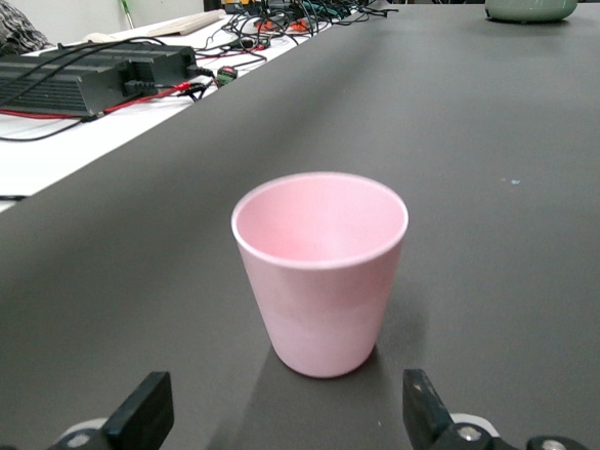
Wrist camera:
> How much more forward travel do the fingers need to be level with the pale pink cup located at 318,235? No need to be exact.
Estimated 0.06 metres.
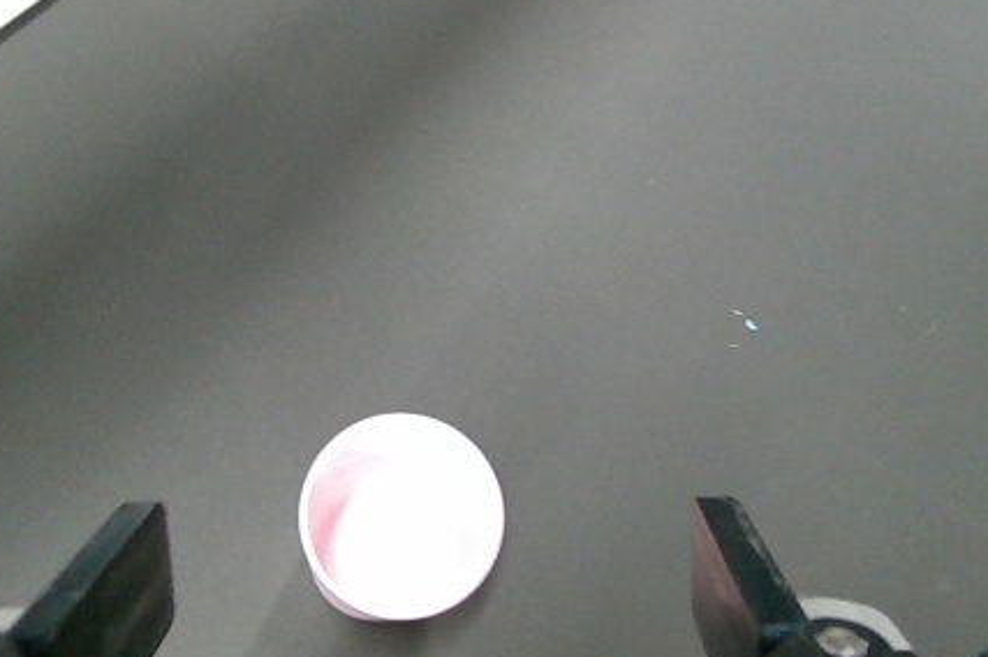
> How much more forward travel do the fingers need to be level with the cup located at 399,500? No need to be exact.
Estimated 0.22 metres.
